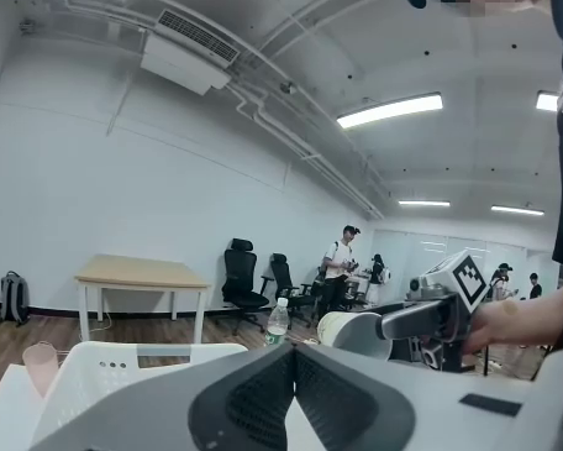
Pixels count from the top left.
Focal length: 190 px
Prompt: Is the surface at (309, 257) nearer to the camera than the surface at (248, 103), or the other way round?
Response: The surface at (248, 103)

Prompt: Who is nearer to the camera, the surface at (341, 153) or the surface at (154, 131)?
Response: The surface at (154, 131)

Prompt: How far is the surface at (248, 143) from me, looking through this camera? Round it.
Response: 2.9 m

Prompt: What is the depth value of the surface at (329, 134)? Round it.
Response: 3.5 m

